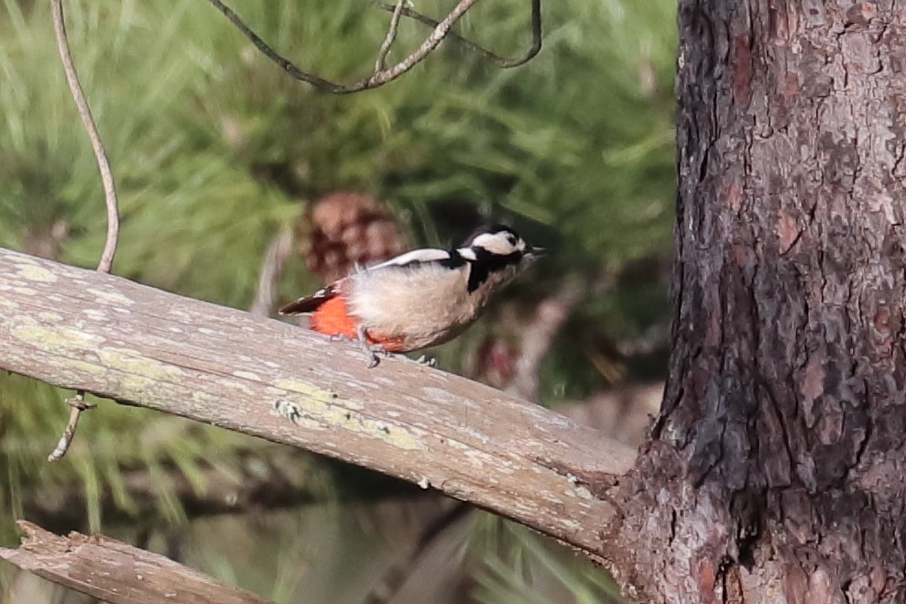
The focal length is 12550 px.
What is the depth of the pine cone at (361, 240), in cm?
963.1
